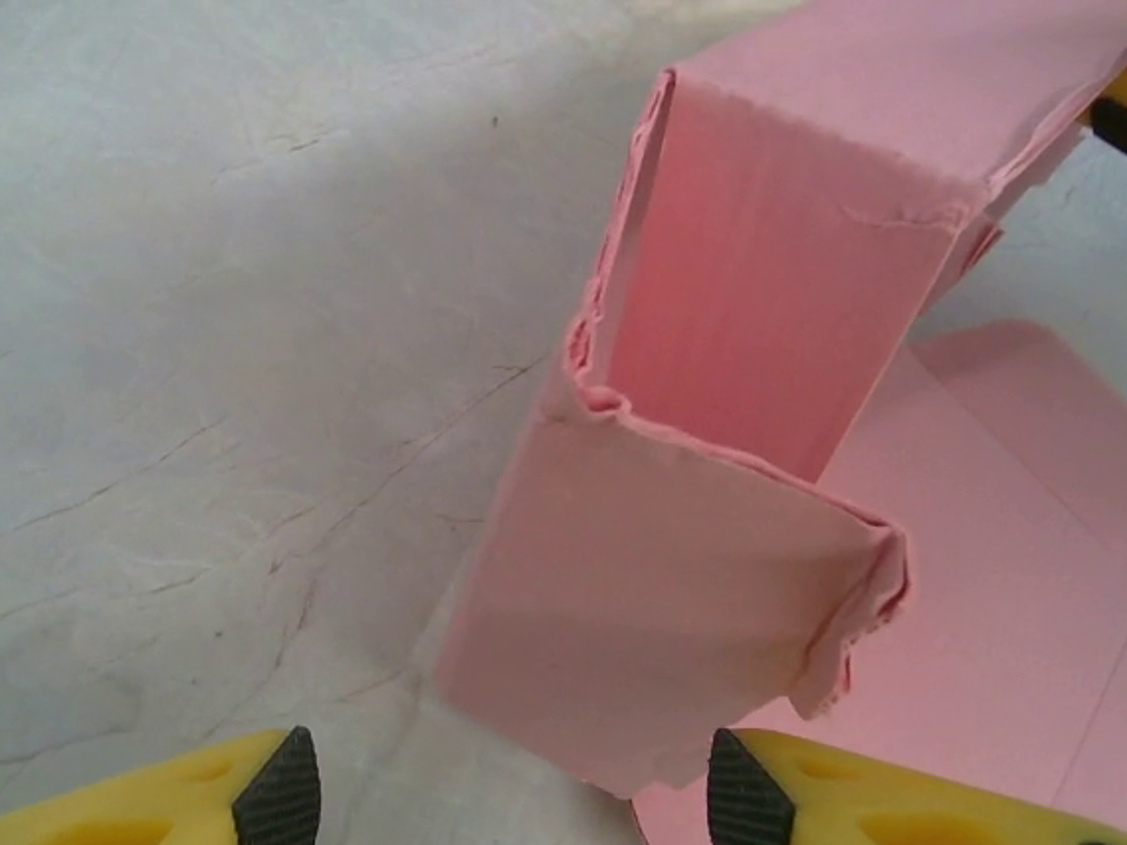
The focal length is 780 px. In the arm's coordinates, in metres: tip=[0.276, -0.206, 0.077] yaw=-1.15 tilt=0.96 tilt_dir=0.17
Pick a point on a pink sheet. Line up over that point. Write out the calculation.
Pink sheet: pixel (826, 167)
Going straight down, the gripper lands at: (404, 803)
Offset right in the picture ≈ 0.018 m
Offset up in the picture ≈ 0.054 m
Picture right, in the arm's axes = (cos(yaw), sin(yaw)) = (cos(-1.15), sin(-1.15)) = (0.408, -0.913)
Picture up, in the arm's axes = (-sin(yaw), cos(yaw)) = (0.913, 0.408)
Move = offset right × picture right + offset up × picture up = 0.018 × (0.408, -0.913) + 0.054 × (0.913, 0.408) = (0.057, 0.006) m
Target = tip + move = (0.276, -0.206) + (0.057, 0.006) = (0.333, -0.200) m
Distance to move = √(0.057² + 0.006²) = 0.057 m
Lined up before moving (within 0.02 m)? 0.057 ≥ 0.02, so no
